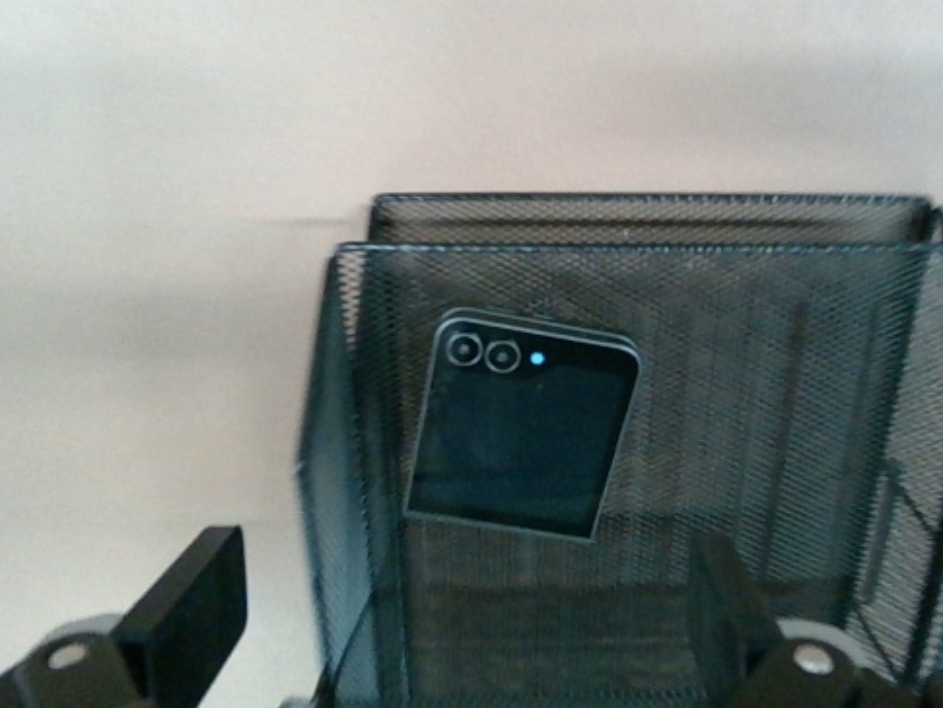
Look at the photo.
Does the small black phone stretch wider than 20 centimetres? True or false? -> False
